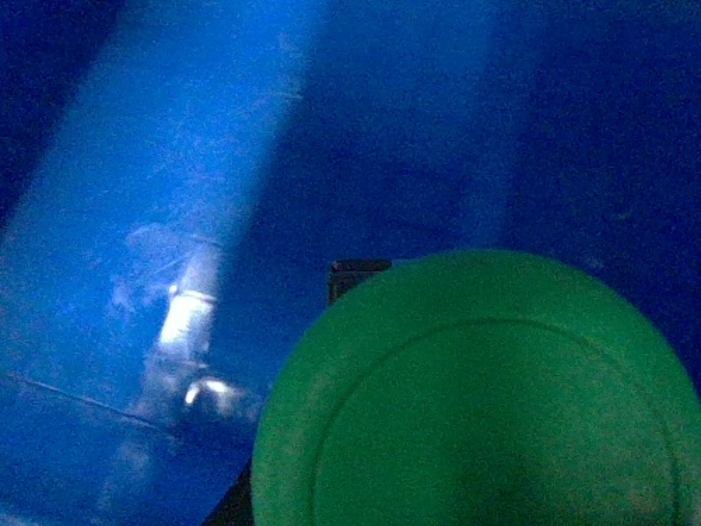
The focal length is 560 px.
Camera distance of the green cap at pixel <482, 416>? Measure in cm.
about 6.0cm
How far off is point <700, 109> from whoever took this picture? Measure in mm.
about 288mm
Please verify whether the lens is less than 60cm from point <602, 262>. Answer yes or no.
yes
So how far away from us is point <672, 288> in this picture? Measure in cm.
about 25.9cm
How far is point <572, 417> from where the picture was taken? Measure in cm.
about 6.0cm
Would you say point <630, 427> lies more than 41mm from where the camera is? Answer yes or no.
yes
